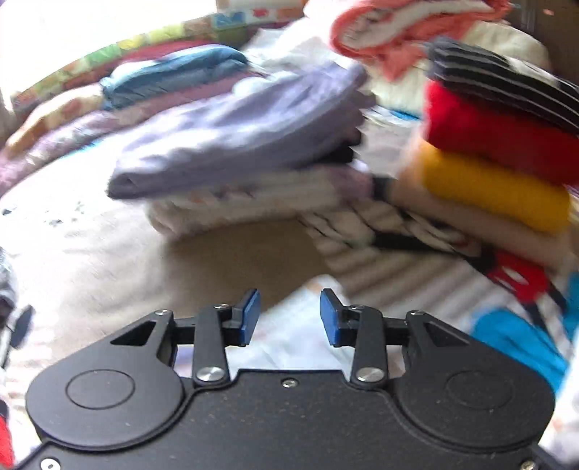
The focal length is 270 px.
Input: How far does the camera sit from the white garment seen at column 293, row 336? No need to be exact.
Output: Around 172 mm.
Input: How far is the folded lavender garment seen at column 235, row 137 from where the picture was taken? No need to be exact.
Output: Close to 222 mm.
Input: Please report the distance between the lens and the point at column 264, row 326. No need to be exact.
Output: Maybe 183 mm.
Input: Who's farther from the camera here, the point at column 398, row 222 or the point at column 110, row 184?
Output: The farther one is the point at column 398, row 222.
